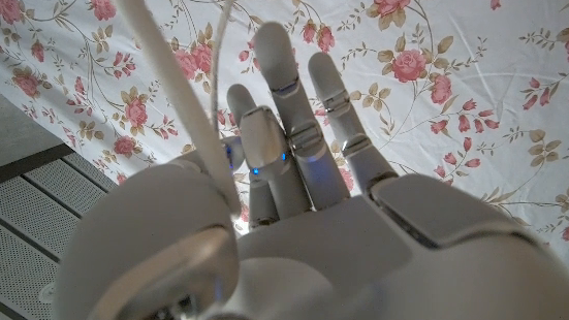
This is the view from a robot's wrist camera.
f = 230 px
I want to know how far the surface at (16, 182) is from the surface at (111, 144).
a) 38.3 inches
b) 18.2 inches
a
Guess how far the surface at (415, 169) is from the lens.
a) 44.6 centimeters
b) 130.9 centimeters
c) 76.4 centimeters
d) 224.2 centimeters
a
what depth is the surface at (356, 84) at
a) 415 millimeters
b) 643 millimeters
a
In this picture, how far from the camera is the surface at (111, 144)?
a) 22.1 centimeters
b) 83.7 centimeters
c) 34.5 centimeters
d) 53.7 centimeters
d
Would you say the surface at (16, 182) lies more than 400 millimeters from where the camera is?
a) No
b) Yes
b
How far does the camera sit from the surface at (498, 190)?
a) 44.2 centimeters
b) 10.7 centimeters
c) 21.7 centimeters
a
